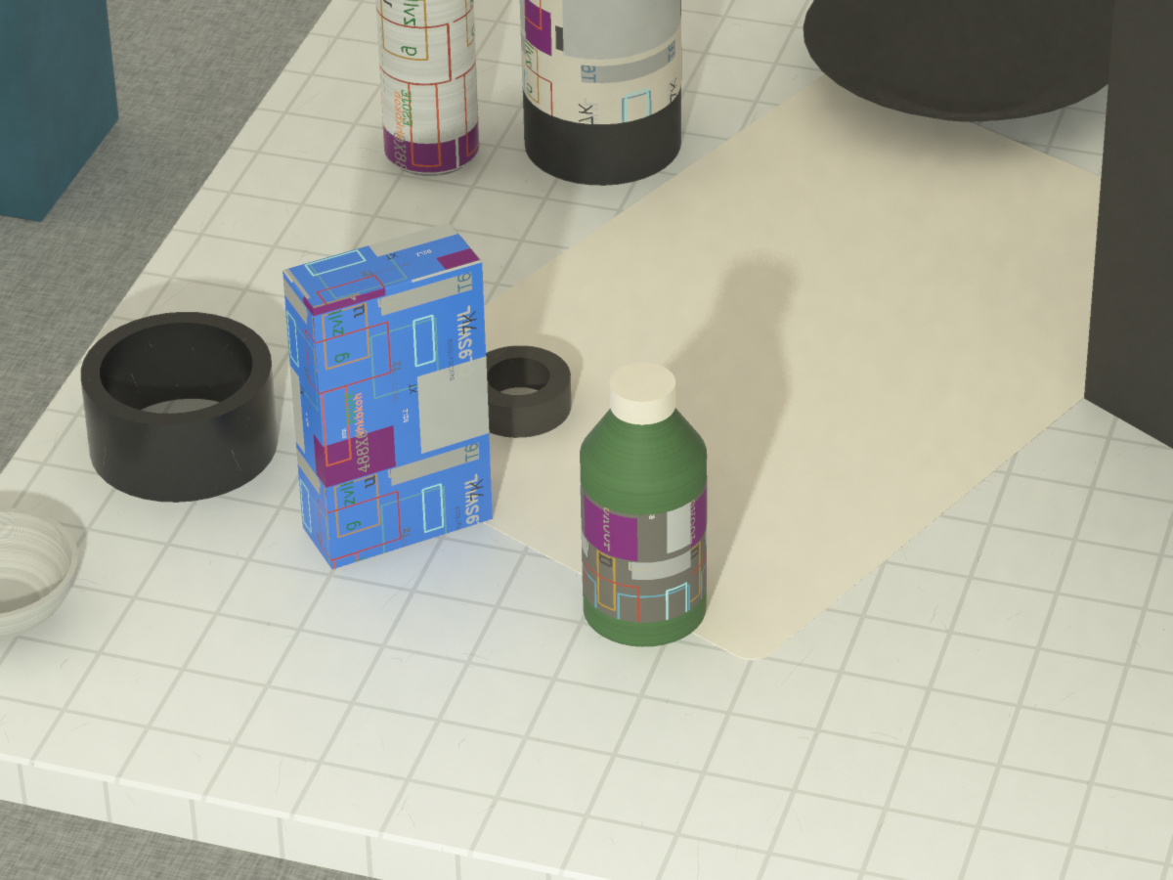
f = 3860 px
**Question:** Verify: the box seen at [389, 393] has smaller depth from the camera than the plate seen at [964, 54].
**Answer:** yes

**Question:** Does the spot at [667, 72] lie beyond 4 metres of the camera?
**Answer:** no

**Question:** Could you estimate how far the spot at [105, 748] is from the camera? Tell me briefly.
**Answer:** 1.76 metres, roughly.

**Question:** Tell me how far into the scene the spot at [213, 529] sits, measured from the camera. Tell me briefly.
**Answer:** Approximately 1.89 metres.

